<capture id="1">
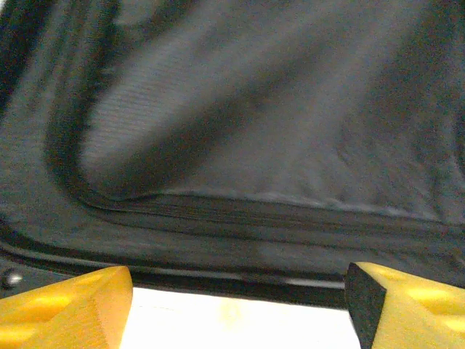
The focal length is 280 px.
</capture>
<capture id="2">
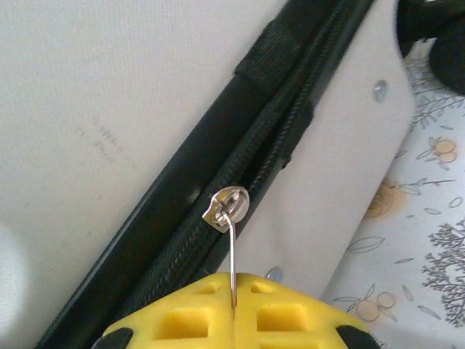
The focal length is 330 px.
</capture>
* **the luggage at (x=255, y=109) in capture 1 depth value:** 19.2 cm
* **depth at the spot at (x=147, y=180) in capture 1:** 17.2 cm
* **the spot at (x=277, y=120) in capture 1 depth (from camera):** 19.1 cm
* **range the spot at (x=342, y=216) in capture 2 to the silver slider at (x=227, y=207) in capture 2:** 8.4 cm
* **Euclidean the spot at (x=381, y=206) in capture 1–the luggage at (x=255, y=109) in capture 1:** 10.3 cm
